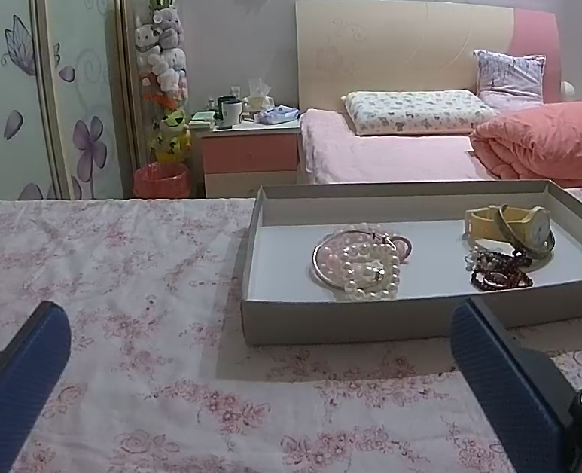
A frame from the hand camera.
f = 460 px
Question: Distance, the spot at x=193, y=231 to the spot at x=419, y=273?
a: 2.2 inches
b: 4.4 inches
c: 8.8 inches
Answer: c: 8.8 inches

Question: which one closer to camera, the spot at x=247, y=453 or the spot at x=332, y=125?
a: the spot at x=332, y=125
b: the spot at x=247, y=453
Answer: b: the spot at x=247, y=453

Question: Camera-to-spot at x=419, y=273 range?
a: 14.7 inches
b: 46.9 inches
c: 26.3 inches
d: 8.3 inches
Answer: a: 14.7 inches

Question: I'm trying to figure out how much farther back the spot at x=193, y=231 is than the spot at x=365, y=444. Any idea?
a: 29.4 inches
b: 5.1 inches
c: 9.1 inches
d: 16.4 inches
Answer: c: 9.1 inches

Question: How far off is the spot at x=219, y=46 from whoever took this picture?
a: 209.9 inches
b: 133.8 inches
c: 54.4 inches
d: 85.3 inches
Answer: d: 85.3 inches

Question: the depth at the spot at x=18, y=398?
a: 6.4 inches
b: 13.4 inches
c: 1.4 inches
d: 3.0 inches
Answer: d: 3.0 inches

